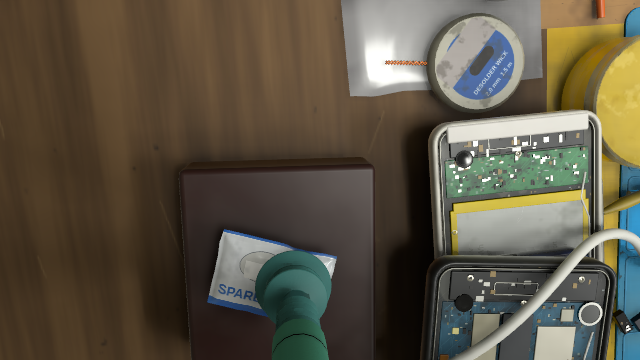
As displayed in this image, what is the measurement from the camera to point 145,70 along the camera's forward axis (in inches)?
9.86

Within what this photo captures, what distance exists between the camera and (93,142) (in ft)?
0.834

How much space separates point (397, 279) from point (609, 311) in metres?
0.100

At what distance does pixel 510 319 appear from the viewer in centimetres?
21.9

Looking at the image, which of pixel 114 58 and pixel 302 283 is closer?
pixel 302 283

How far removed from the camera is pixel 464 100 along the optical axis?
0.252 metres

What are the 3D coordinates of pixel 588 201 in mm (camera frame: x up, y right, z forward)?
(-10, 126, 241)

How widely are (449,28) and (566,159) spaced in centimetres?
8.2

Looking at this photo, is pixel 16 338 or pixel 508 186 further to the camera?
pixel 16 338

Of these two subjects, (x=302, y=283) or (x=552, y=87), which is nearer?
(x=302, y=283)

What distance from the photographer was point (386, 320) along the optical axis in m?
0.282

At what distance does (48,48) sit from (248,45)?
9.5 cm

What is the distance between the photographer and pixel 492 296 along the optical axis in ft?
0.741

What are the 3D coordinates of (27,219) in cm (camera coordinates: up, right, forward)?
(-2.0, -14.6, 25.8)

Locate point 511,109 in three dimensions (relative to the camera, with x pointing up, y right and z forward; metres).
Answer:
(0.037, 0.099, 0.268)

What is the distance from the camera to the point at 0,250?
0.260 metres

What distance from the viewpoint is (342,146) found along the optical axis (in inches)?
10.40

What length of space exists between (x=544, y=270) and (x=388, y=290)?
8.3 centimetres

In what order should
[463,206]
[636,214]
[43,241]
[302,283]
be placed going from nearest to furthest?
[302,283], [463,206], [43,241], [636,214]

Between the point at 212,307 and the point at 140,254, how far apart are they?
0.053 m

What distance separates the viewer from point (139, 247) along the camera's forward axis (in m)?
0.265

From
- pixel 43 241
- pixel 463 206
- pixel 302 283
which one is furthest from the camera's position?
pixel 43 241

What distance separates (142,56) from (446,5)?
0.151 m
